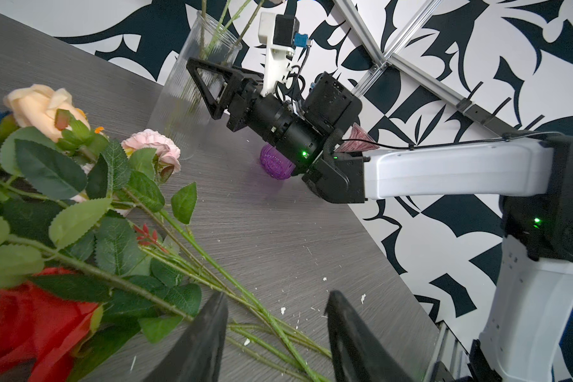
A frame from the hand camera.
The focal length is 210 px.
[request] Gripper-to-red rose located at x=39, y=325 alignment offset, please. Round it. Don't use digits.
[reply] fourteen centimetres to the left, then four centimetres down
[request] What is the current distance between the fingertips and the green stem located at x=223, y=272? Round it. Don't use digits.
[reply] seventeen centimetres
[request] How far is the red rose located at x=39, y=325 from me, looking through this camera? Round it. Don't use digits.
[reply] twelve centimetres
